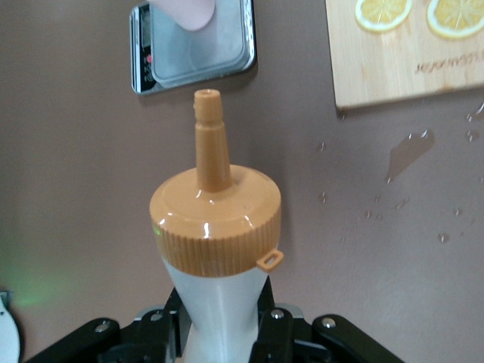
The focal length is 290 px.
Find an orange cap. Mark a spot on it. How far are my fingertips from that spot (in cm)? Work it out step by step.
Where the fingertips would meet: at (224, 289), depth ≈ 16.4 cm
Orange cap: at (215, 213), depth ≈ 10.2 cm
Ahead = object depth - fingertip depth = 10.2 - 16.4 = -6.2 cm
Right of the fingertips ≈ 0.1 cm
Down from the fingertips ≈ -4.9 cm
Distance = sqrt(ahead^2 + right^2 + down^2) = sqrt((-6.2)^2 + 0.1^2 + (-4.9)^2) = 7.9 cm
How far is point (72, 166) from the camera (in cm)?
51.9
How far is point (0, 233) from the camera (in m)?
0.579
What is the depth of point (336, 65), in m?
0.350
